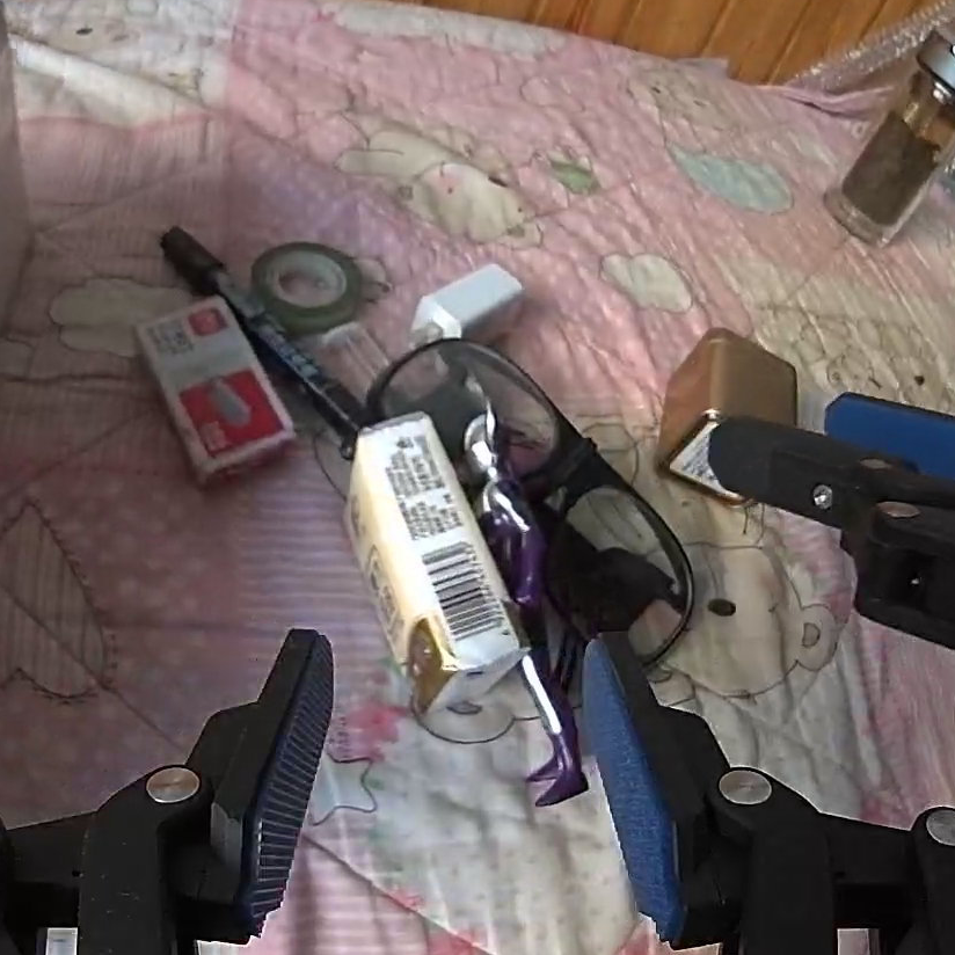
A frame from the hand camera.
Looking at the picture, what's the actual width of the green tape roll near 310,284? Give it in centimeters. 4.7 cm
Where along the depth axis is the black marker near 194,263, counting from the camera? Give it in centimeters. 27.5 cm
